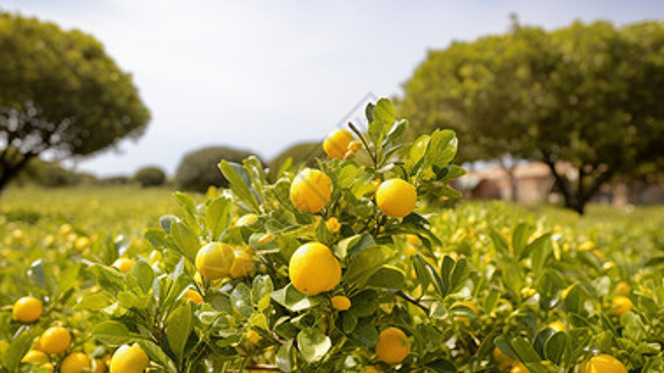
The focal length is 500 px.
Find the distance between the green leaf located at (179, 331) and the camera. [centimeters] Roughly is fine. Close to 49 cm.
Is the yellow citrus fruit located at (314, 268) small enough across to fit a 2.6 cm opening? no
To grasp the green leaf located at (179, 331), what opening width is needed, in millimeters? It measures about 24 mm.
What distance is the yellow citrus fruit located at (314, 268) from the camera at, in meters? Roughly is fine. Roughly 0.45 m from the viewpoint.
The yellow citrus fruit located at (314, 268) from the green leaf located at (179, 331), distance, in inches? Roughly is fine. Somewhere around 6 in.
